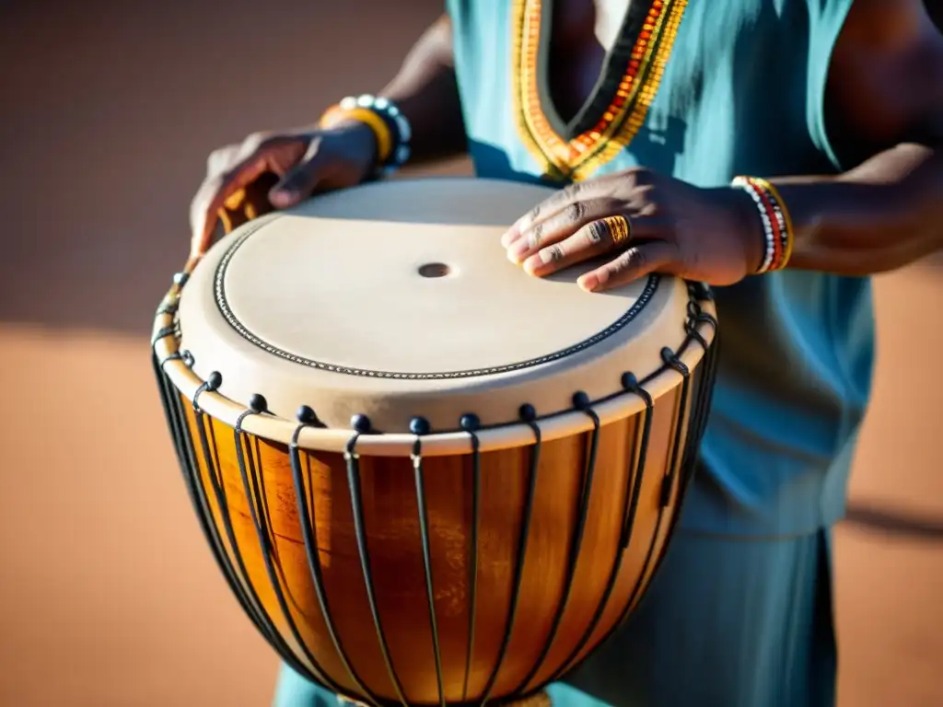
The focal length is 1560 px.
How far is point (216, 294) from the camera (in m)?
1.10
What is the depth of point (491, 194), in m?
1.23
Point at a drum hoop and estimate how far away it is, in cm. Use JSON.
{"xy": [435, 438], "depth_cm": 98.4}
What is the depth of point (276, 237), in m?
1.18
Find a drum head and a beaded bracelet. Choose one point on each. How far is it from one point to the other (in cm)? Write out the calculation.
Drum head: pixel (413, 310), depth: about 106.9 cm
Beaded bracelet: pixel (771, 222), depth: about 110.5 cm
Offset across the image: about 26.0 cm
Depth offset = 110.5 - 106.9 = 3.6 cm
Distance = sqrt(offset across the image^2 + depth offset^2) = sqrt(26.0^2 + 3.6^2) = 26.2 cm
